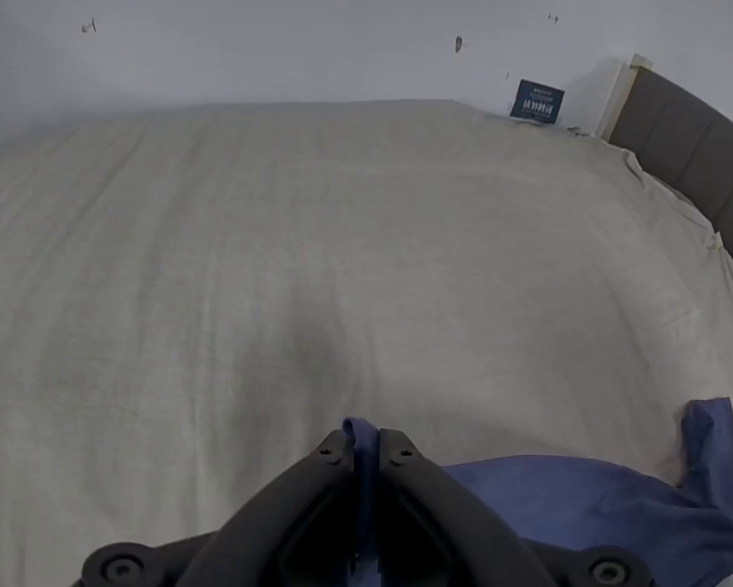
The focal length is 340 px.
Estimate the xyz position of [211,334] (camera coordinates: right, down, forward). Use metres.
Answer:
(-0.145, 0.039, 0.298)

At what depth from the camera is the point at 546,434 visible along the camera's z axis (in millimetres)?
274

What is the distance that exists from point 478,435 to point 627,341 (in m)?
0.256

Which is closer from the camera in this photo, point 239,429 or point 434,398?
point 239,429

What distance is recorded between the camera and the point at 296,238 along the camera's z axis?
1.297 feet

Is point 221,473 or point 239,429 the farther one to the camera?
point 239,429

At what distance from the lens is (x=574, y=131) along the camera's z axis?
0.880 m

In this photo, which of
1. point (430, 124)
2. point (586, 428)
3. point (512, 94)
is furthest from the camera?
point (512, 94)

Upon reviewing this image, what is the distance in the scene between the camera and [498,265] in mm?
405

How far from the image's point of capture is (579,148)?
0.749 metres

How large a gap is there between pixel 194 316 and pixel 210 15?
0.773 meters

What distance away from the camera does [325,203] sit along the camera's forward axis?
1.461 ft

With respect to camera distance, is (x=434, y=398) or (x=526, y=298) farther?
(x=526, y=298)

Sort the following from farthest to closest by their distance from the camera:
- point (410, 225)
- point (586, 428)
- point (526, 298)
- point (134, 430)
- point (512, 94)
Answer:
point (512, 94) → point (410, 225) → point (526, 298) → point (586, 428) → point (134, 430)

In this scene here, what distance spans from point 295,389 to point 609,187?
75.5cm

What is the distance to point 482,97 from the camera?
85.4 cm

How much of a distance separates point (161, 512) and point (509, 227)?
1.704 ft

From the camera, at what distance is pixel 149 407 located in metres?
0.243

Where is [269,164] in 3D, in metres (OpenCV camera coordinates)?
(-0.156, -0.205, 0.504)

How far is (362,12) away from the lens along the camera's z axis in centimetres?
64.6

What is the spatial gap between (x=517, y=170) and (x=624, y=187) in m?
0.323

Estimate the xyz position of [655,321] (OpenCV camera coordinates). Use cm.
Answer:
(41.8, 4.4, 37.5)

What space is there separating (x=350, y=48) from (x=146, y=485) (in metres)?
0.932
